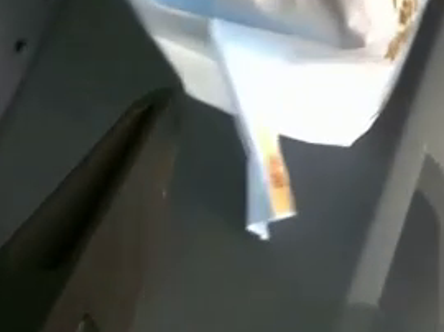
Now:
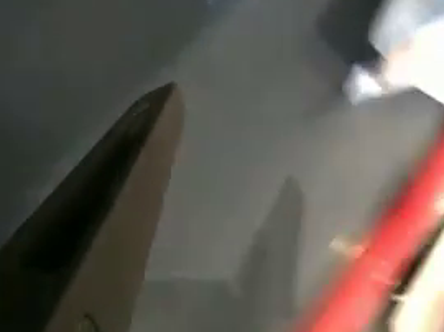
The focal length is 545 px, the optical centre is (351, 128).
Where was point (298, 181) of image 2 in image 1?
out of view
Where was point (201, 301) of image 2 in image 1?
out of view
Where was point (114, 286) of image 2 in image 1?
on the gripper
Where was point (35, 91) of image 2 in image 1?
out of view
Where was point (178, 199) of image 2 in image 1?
out of view
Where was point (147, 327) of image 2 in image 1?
out of view
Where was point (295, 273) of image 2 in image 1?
out of view
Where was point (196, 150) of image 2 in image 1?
out of view
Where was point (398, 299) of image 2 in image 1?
out of view
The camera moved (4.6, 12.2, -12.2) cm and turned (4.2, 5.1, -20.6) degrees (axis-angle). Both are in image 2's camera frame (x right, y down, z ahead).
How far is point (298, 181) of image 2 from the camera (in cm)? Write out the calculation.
Match in image 1: out of view, so can't triangulate
Depth by eye ~ 29.3 cm
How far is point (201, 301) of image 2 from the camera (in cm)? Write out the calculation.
Match in image 1: out of view, so can't triangulate
Depth by eye ~ 26.8 cm
